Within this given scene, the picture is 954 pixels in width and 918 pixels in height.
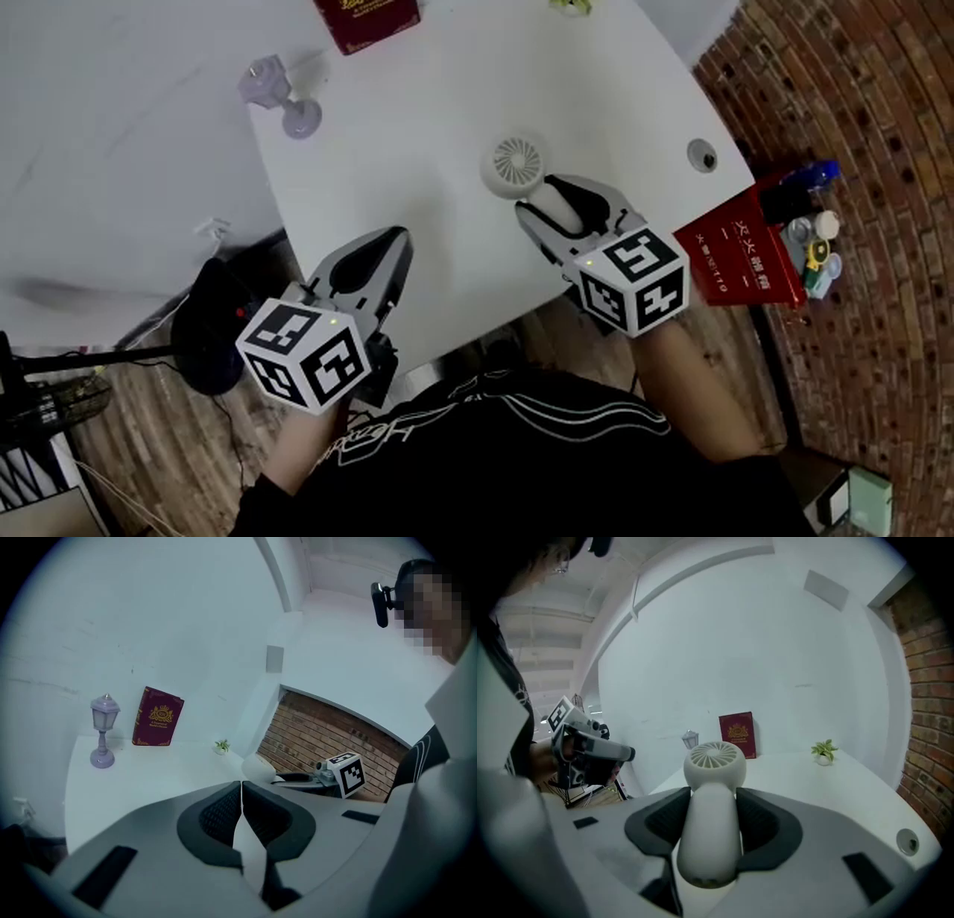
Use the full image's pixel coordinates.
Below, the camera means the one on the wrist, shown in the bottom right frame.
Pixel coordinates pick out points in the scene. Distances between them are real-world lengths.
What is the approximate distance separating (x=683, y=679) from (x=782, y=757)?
0.659m

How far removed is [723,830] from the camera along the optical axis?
0.065 metres

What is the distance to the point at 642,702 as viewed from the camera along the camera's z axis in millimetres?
771

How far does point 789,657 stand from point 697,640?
0.484m

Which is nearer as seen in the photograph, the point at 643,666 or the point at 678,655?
the point at 678,655

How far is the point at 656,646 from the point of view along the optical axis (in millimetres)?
627

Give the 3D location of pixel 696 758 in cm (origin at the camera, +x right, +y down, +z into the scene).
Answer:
(-2.1, 3.2, 11.7)

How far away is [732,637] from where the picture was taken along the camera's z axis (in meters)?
0.465

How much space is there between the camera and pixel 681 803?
90 millimetres

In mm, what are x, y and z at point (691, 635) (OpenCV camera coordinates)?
(-141, -545, 529)

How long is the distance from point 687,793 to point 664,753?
2.522ft

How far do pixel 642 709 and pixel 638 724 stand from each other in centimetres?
14.4

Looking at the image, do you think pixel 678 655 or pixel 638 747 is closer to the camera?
pixel 678 655

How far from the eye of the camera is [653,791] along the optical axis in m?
0.374

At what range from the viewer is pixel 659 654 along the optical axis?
630 millimetres

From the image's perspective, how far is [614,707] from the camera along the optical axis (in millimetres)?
966

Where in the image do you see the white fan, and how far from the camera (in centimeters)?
(714,760), 11.6 centimeters

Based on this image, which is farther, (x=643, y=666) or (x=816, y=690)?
(x=643, y=666)
